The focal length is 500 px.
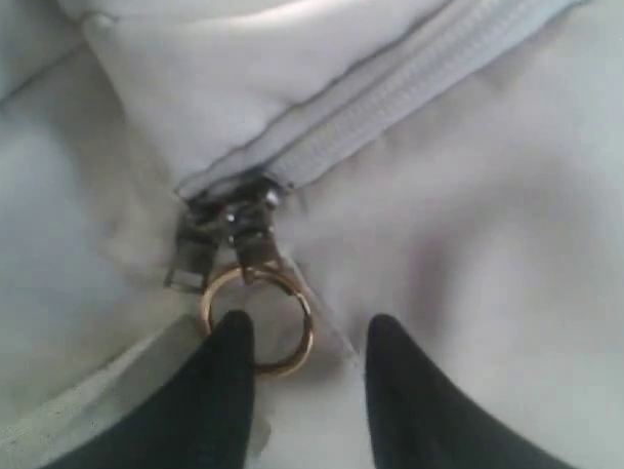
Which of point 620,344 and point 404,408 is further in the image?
point 620,344

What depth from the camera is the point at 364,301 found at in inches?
5.38

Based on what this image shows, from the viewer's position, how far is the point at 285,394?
0.456 feet

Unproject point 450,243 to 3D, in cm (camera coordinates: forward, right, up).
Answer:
(13.6, 3.7, -0.2)

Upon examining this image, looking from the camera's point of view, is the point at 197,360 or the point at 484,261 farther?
the point at 484,261

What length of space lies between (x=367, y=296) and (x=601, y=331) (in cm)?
6.4

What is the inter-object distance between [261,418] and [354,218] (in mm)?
60

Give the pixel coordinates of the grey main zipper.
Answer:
(392, 94)

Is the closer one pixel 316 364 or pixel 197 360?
pixel 197 360

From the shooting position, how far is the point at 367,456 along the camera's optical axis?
0.468ft

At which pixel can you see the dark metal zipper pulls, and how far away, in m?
[223, 232], 0.135 m

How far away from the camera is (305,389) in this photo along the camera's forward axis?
139mm

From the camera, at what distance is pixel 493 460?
66mm

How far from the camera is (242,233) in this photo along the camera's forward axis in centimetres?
13.2

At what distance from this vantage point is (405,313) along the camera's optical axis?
0.14 m

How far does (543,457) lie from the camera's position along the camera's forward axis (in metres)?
0.07

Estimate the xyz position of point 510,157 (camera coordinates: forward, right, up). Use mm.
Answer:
(136, 53, 21)

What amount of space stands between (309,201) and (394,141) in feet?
0.10

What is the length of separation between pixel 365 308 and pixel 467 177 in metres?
0.04
